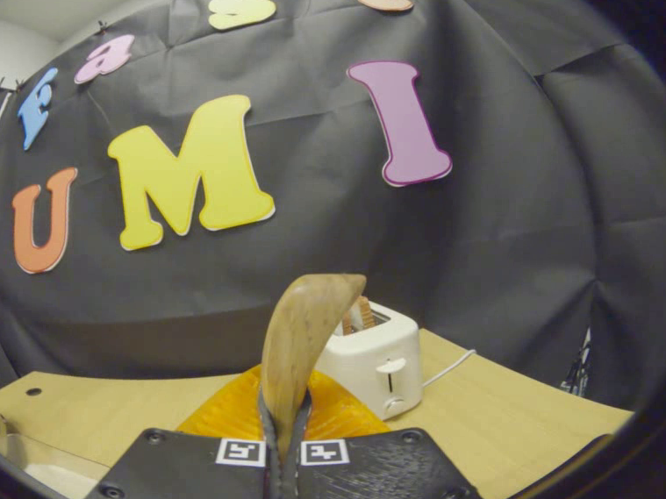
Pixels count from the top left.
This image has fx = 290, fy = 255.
Question: Could you estimate how far point [354, 268] is from the camera in cm?
Answer: 54.2 cm

Question: Work out how far point [80, 328] is from the camera's viewpoint. Answer in cm.
Answer: 48.3 cm

Question: In this picture, how far from the camera is point [243, 181] in cm?
Answer: 51.0 cm

Question: Estimate depth: point [414, 241]. Answer in cm.
Answer: 55.1 cm

